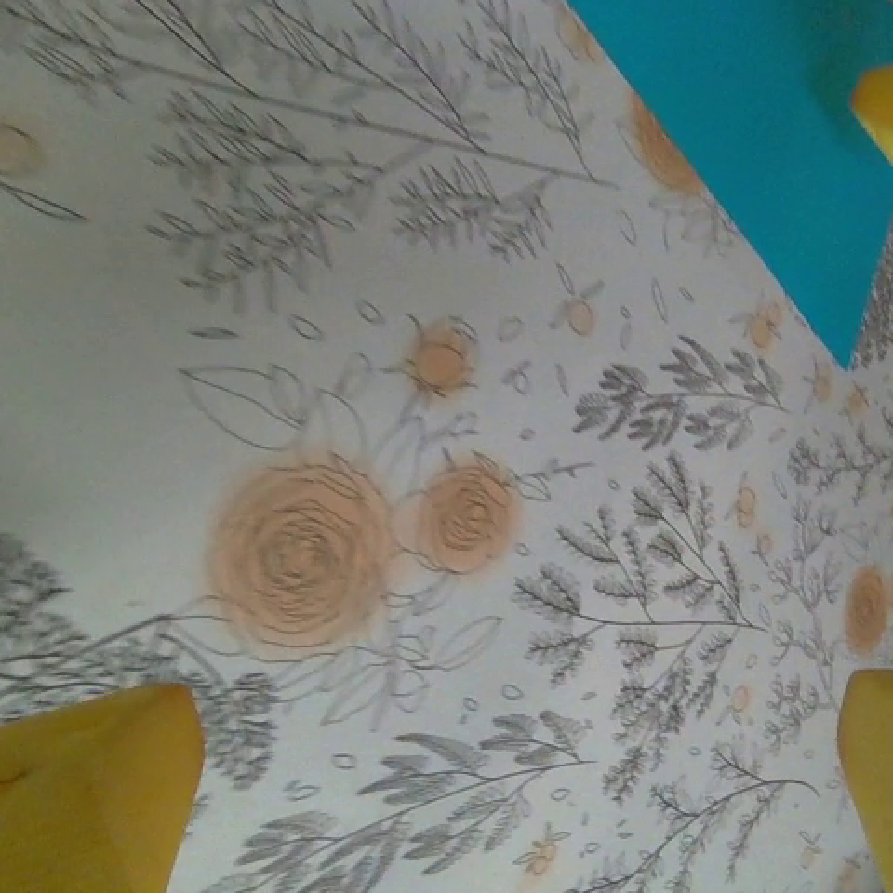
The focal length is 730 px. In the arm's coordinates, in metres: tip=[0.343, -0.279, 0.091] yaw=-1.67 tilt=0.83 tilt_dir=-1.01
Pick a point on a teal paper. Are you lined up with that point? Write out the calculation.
Teal paper: pixel (745, 79)
Spot straight below the gripper: (286, 622)
Error right in the picture ~ 0.157 m
Error up in the picture ~ 0.160 m
Picture right, in the arm's axes = (cos(yaw), sin(yaw)) = (cos(-1.67), sin(-1.67)) = (-0.099, -0.995)
Picture up, in the arm's axes = (-sin(yaw), cos(yaw)) = (0.995, -0.099)
Move = error right * picture right + error up * picture up = 0.157 * (-0.099, -0.995) + 0.160 * (0.995, -0.099) = (0.144, -0.172) m
New position = tip + move = (0.343, -0.279) + (0.144, -0.172) = (0.487, -0.451) m
Length of the move = sqrt(0.144**2 + (-0.172)**2) = 0.224 m
Lined up (within 0.02 m)? 0.224 >= 0.02, so no
